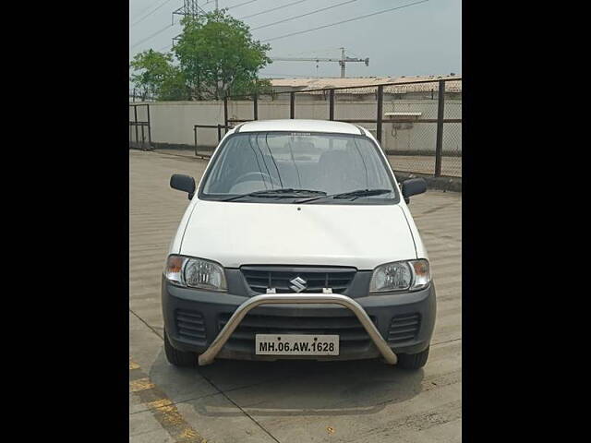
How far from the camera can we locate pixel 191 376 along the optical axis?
3.80 metres

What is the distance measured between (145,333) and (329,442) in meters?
2.12

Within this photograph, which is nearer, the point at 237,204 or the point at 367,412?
the point at 367,412

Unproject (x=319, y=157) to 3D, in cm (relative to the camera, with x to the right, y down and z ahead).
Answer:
(19, -52, 460)

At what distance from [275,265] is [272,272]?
5cm

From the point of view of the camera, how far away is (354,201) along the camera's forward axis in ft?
13.5

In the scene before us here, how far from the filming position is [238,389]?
3.61 meters

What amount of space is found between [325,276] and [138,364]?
62.9 inches

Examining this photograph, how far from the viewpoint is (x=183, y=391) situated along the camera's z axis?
3580 millimetres

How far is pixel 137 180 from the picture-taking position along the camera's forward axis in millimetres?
16484

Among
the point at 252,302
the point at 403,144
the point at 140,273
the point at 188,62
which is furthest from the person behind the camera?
the point at 188,62

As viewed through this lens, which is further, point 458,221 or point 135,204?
point 135,204

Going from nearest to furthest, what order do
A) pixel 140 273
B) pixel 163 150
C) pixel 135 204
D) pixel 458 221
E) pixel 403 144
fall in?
pixel 140 273 < pixel 458 221 < pixel 135 204 < pixel 403 144 < pixel 163 150

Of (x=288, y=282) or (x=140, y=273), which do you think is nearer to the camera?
(x=288, y=282)

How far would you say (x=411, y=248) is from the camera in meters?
3.60

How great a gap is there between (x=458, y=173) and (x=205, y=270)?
12269mm

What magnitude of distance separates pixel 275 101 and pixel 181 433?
22.1m

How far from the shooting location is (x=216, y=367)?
391 cm

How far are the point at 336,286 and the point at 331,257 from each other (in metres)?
0.18

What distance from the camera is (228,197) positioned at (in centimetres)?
415

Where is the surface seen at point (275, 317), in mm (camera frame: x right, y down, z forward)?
(-114, 553, 3271)

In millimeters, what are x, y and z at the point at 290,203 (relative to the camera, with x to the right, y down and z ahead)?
(-36, -127, 4031)

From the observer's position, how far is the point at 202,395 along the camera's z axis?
352 centimetres
